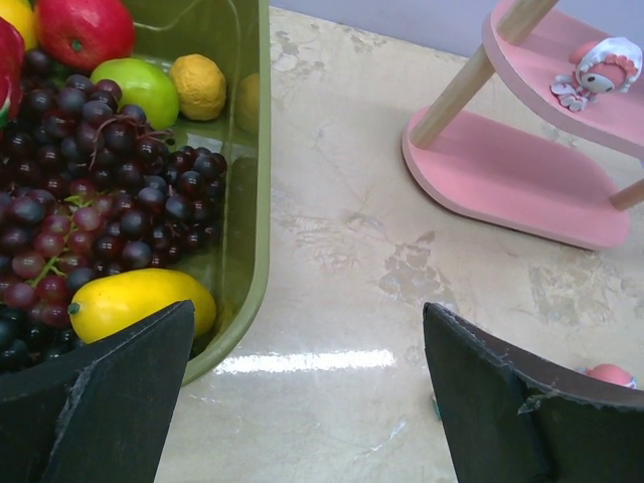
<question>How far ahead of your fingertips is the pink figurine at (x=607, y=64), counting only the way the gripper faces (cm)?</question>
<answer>23.5</answer>
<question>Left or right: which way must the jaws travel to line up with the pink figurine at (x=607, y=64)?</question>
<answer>right</answer>
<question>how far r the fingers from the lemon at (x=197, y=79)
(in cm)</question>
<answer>31.3</answer>
